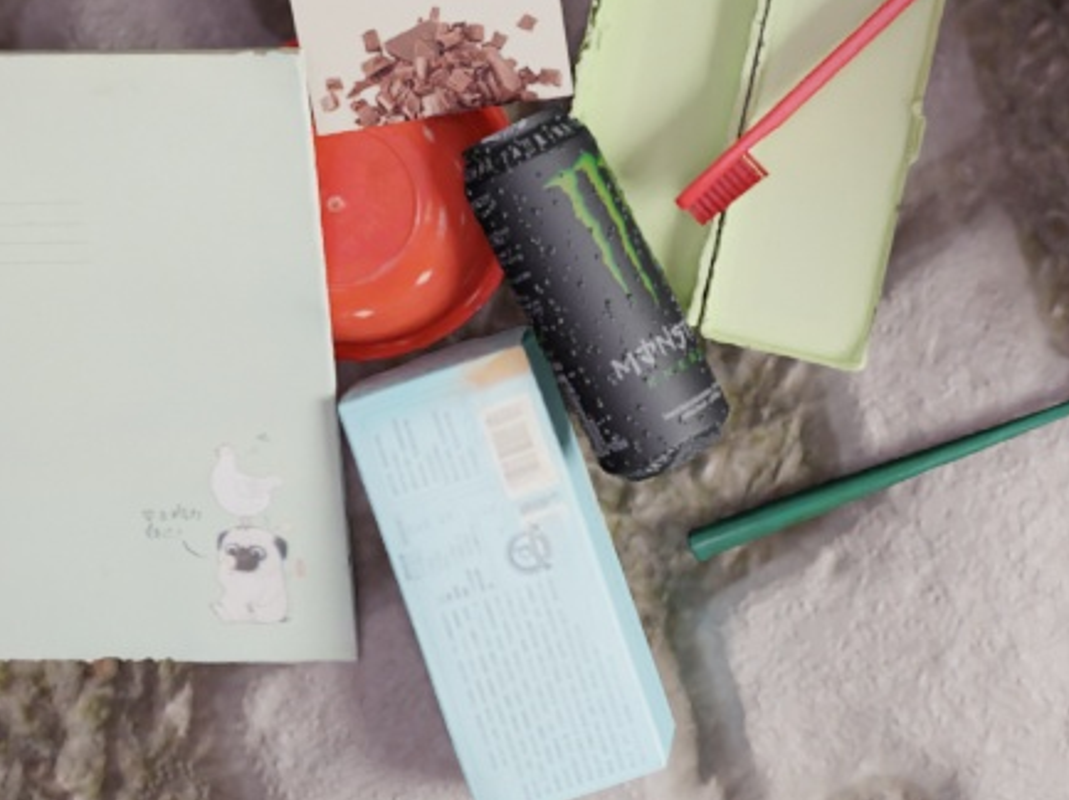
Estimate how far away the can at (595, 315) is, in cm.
83.4
